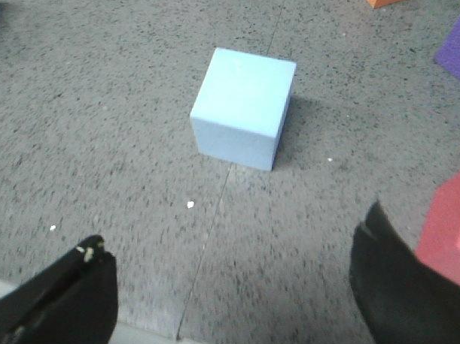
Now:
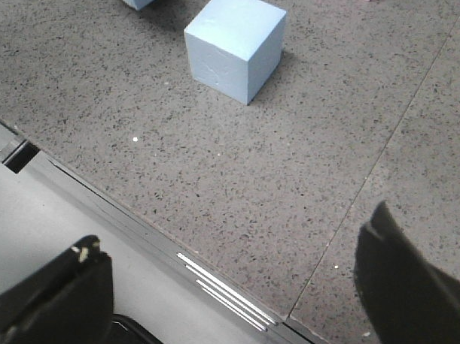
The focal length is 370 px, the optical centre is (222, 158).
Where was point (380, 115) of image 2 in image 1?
hidden
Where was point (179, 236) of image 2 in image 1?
hidden
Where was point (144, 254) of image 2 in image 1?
hidden
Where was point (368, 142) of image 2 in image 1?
hidden
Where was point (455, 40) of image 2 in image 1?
[288, 11]
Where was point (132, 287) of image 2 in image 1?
hidden
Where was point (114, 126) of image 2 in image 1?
out of view
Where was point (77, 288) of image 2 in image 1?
on the gripper
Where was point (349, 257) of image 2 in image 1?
[225, 252]
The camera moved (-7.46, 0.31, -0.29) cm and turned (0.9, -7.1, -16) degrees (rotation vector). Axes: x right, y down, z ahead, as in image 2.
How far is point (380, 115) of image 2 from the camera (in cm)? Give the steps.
In image 1: hidden, so can't triangulate
Estimated depth ≈ 31.5 cm
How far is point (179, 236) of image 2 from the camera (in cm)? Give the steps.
In image 1: hidden, so can't triangulate
Estimated depth ≈ 27.5 cm
